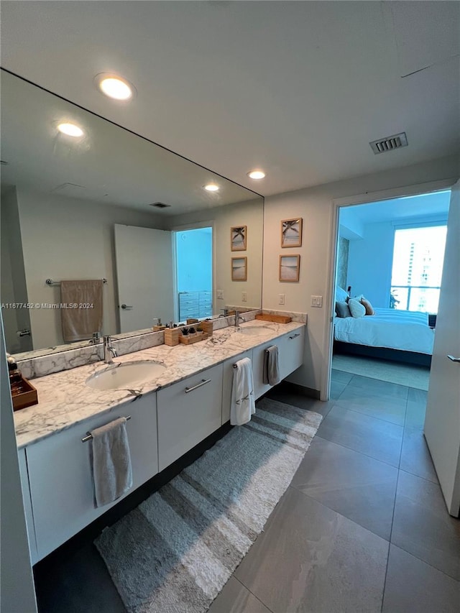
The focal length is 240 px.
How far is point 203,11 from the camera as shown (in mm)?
841

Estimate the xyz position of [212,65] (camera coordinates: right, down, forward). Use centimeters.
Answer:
(-8, -104, 106)

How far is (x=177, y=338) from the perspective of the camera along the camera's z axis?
6.55 feet

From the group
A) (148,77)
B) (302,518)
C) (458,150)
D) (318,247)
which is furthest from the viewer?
(318,247)

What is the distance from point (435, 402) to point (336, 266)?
1.41m

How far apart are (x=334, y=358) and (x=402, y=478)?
2.56 metres

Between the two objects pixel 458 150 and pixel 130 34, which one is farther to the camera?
pixel 458 150

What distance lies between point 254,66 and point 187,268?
152 cm

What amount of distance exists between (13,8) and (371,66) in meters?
1.36

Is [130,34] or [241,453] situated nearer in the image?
[130,34]

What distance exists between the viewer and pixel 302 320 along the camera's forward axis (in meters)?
2.79

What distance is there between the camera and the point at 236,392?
1.75m

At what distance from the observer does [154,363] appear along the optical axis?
5.32 ft

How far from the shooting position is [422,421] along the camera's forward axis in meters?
2.38

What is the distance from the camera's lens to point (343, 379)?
3.30 meters

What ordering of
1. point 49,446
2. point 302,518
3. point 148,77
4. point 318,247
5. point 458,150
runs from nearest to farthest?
1. point 49,446
2. point 148,77
3. point 302,518
4. point 458,150
5. point 318,247

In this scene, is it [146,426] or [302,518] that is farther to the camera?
[302,518]

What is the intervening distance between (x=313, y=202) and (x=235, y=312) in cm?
143

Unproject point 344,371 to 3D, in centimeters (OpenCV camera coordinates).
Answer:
(169, 95, 361)

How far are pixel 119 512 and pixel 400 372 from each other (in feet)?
12.3

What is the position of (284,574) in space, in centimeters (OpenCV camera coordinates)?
(26, 128, 117)

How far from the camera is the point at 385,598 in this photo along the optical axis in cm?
108

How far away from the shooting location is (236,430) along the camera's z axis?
2211 millimetres
